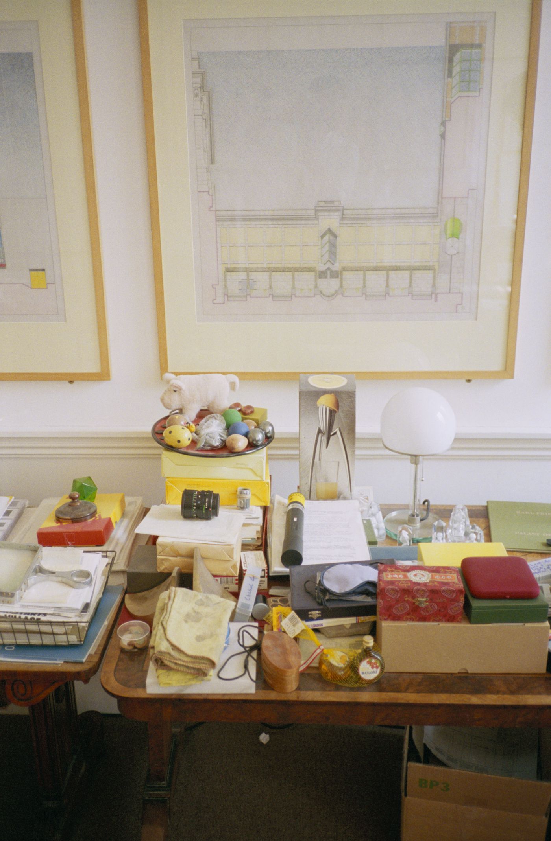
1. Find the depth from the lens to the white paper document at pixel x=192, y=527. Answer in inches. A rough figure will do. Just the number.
71
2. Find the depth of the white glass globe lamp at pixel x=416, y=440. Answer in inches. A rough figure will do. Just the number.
76
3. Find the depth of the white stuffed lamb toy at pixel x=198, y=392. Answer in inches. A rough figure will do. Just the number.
79
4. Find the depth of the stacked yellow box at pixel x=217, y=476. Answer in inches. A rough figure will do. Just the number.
76
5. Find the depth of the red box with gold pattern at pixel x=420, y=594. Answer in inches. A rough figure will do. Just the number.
61
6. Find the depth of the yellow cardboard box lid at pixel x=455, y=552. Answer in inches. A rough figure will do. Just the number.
69
